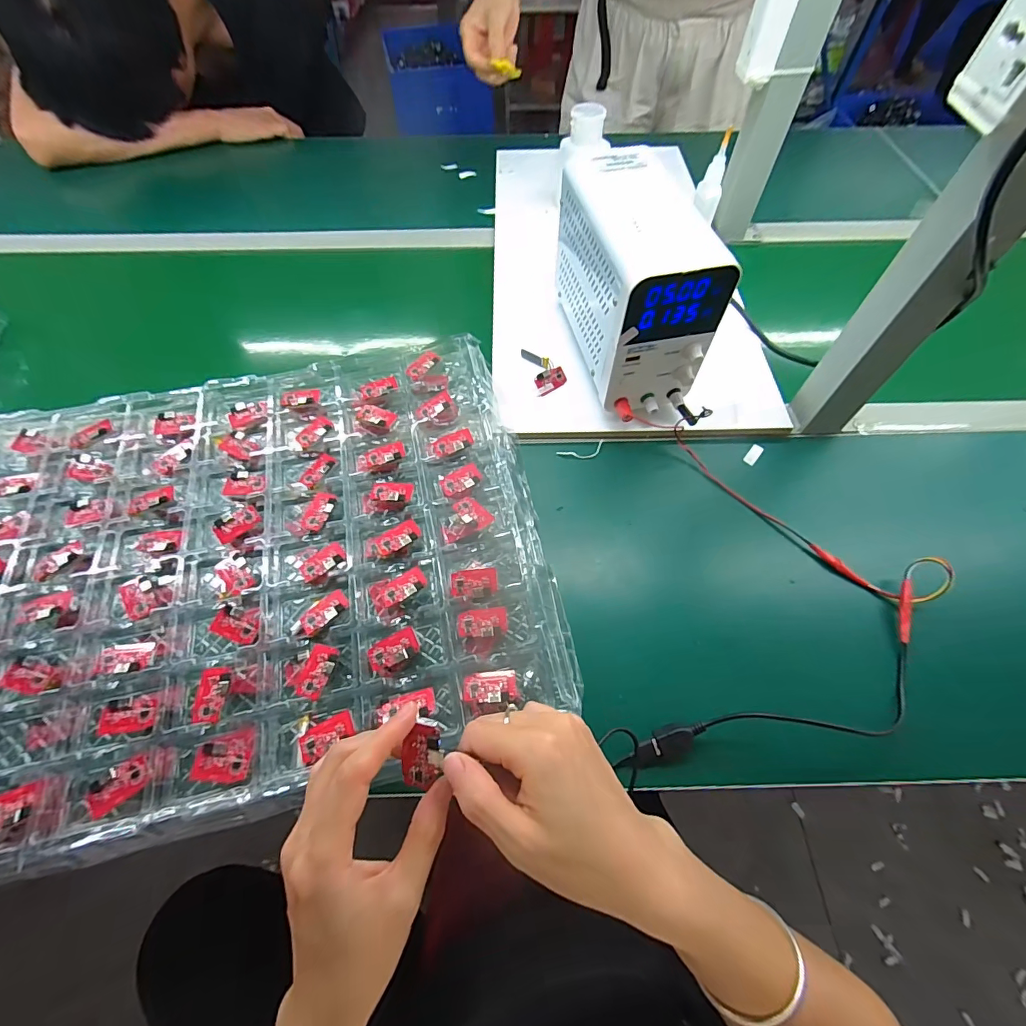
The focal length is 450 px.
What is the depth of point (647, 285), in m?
0.380
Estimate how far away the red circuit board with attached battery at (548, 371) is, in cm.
48.2
